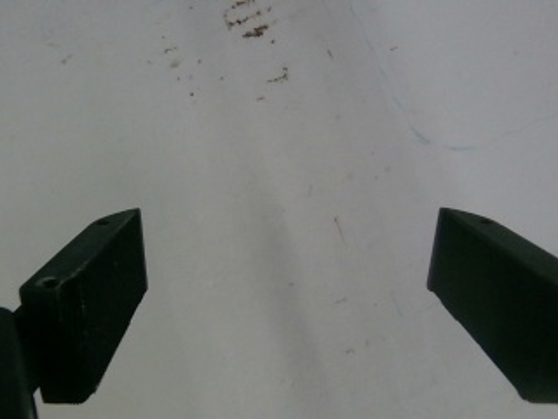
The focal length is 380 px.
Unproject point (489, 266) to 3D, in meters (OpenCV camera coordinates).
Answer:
(0.044, 0.012, 0.083)

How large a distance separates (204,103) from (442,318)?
0.598 feet

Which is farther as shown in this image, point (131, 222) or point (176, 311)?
point (176, 311)

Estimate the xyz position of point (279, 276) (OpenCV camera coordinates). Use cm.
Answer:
(0.0, 3.8, 21.3)

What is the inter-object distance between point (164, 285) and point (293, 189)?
0.091 metres

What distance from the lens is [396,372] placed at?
20.9 centimetres

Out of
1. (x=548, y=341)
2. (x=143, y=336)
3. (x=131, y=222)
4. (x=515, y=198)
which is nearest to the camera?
(x=548, y=341)

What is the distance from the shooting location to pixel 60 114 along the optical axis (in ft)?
0.718

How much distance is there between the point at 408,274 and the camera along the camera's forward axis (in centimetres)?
21.7

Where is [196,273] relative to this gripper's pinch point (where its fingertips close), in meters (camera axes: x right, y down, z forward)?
(-0.048, 0.029, 0.098)

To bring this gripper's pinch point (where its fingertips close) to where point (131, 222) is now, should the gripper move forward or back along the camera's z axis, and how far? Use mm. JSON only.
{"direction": "back", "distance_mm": 21}

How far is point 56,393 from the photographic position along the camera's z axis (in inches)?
2.68

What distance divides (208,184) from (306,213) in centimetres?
5.9

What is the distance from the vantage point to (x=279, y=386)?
0.205 metres

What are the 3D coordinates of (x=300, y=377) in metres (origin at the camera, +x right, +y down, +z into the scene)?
(0.011, 0.091, 0.206)

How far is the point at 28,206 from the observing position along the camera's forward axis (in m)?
0.211

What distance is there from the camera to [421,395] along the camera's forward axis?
0.684 feet

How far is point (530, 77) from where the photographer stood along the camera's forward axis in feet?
0.778

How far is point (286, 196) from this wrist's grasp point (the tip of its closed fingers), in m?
0.108

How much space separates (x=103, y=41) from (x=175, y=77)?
52 mm

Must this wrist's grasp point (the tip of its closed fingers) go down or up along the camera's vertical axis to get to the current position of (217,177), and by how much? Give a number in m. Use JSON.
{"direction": "up", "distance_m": 0.025}

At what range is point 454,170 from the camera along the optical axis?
0.227 m

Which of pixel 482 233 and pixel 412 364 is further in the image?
pixel 412 364

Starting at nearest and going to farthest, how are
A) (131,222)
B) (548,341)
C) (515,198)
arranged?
1. (548,341)
2. (131,222)
3. (515,198)

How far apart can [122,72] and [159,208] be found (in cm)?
8.8

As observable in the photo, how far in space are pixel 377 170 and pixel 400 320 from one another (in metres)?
0.085

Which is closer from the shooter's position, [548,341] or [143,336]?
[548,341]
